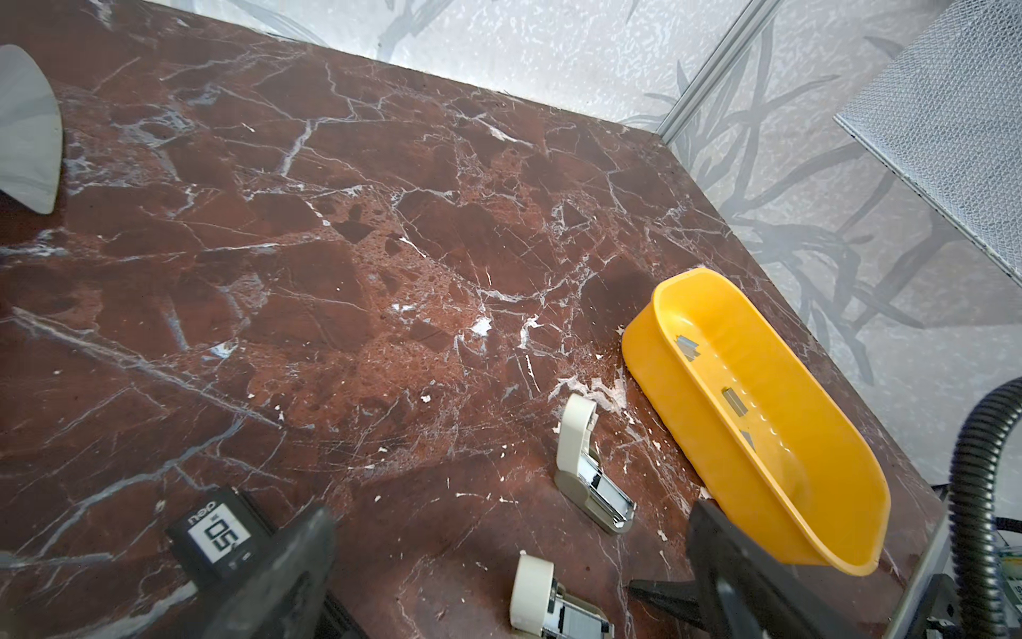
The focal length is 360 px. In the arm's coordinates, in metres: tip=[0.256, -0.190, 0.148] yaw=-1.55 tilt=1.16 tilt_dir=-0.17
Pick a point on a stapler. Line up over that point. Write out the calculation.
Stapler: pixel (221, 545)
Where the gripper would land: (402, 573)
Gap right in the picture ≈ -0.081 m
Gap up in the picture ≈ 0.006 m
Picture right, in the arm's axes = (cos(yaw), sin(yaw)) = (cos(-1.55), sin(-1.55)) = (0.021, -1.000)
Picture up, in the arm's axes = (-sin(yaw), cos(yaw)) = (1.000, 0.021)
Move = gap right · picture right + gap up · picture up = -0.081 · (0.021, -1.000) + 0.006 · (1.000, 0.021) = (0.004, 0.081) m
New position = tip + move = (0.256, -0.190) + (0.004, 0.081) = (0.260, -0.109) m
Distance to move = √(0.004² + 0.081²) = 0.081 m
Lined up to begin with (within 0.02 m)? 0.081 ≥ 0.02, so no
